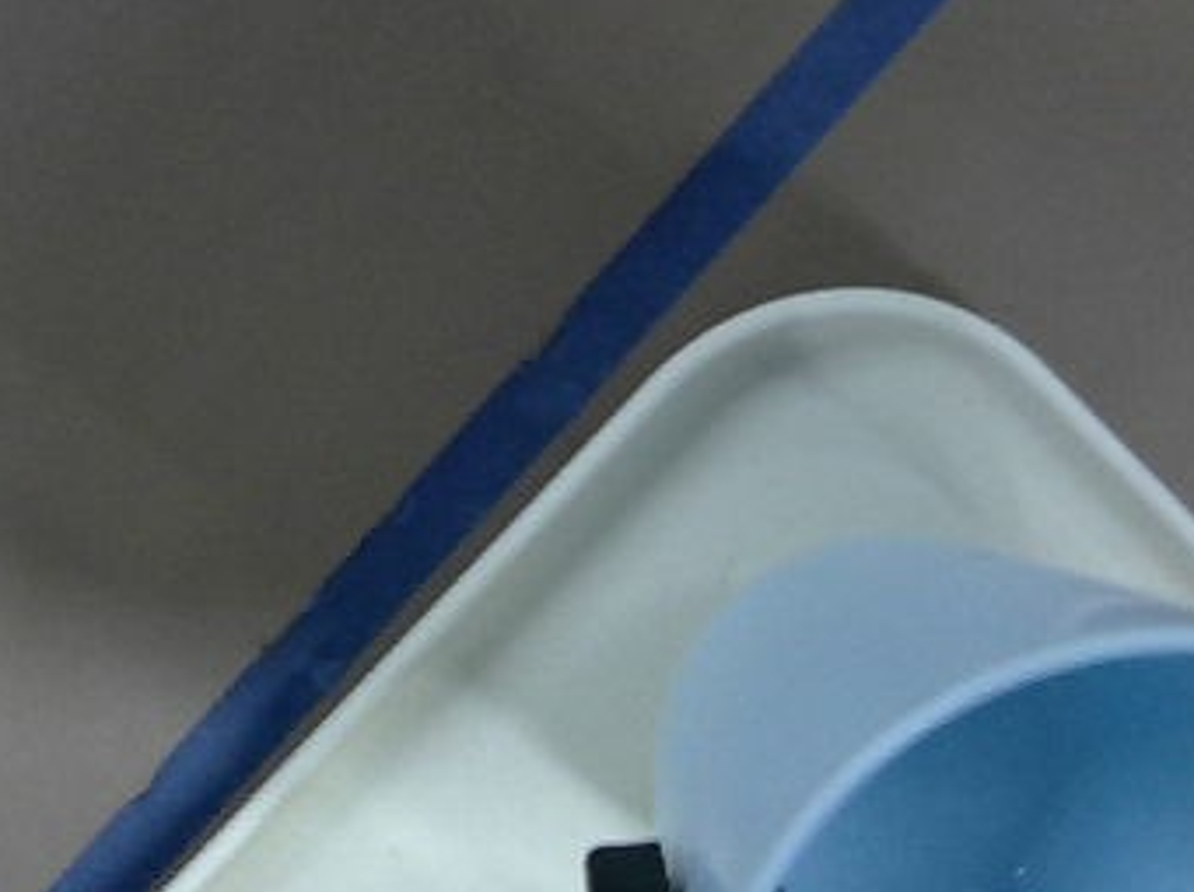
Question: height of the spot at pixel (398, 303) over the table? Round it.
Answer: Approximately 0cm.

